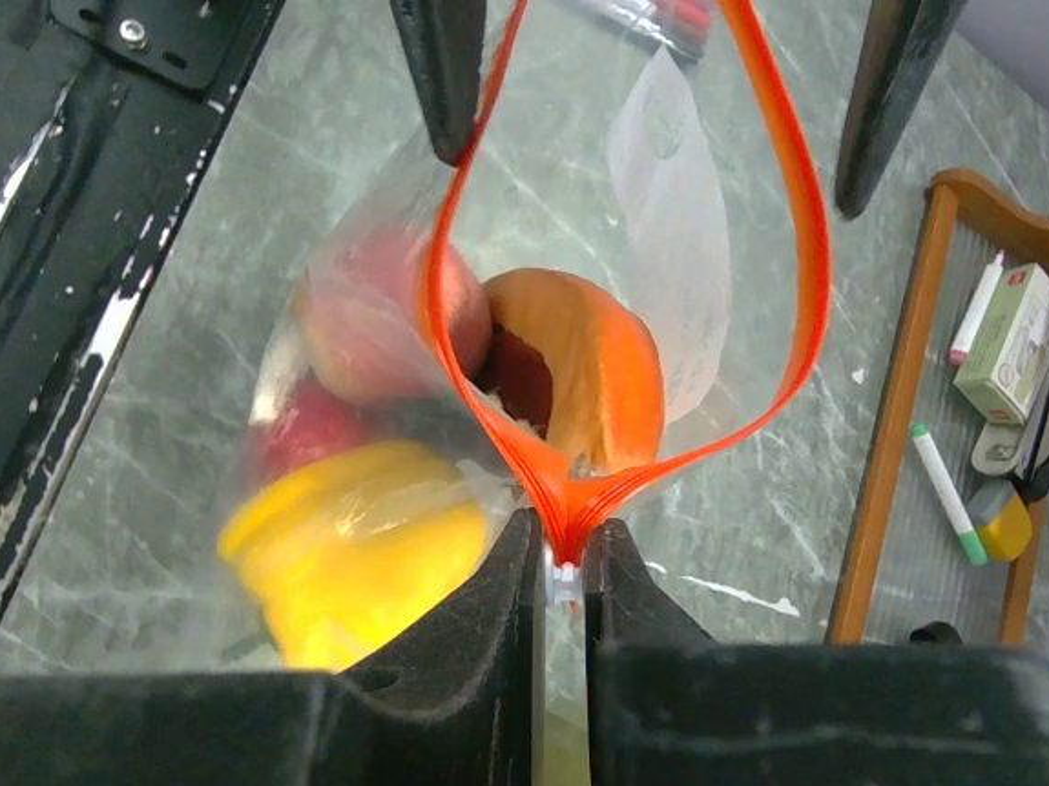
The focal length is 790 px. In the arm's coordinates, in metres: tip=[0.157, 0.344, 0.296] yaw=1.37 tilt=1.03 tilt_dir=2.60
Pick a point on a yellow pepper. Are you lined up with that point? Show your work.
Yellow pepper: at (353, 542)
Where the gripper would land if lowered vertically: (326, 508)
Offset right in the image ≈ -0.016 m (as if seen from straight overhead; perspective puts the point's pixel right of the landing spot)
Offset up in the image ≈ -0.008 m
Image right, in the arm's axes = (cos(yaw), sin(yaw)) = (cos(1.37), sin(1.37)) = (0.199, 0.980)
Image up, in the arm's axes = (-sin(yaw), cos(yaw)) = (-0.980, 0.199)
Move = offset right × image right + offset up × image up = -0.016 × (0.199, 0.980) + (-0.008) × (-0.980, 0.199) = (0.005, -0.017) m
Target = tip + move = (0.157, 0.344) + (0.005, -0.017) = (0.162, 0.327) m
Length of the move = √(0.005² + (-0.017)²) = 0.018 m
Lined up (within 0.02 m)? 0.018 < 0.02, so yes
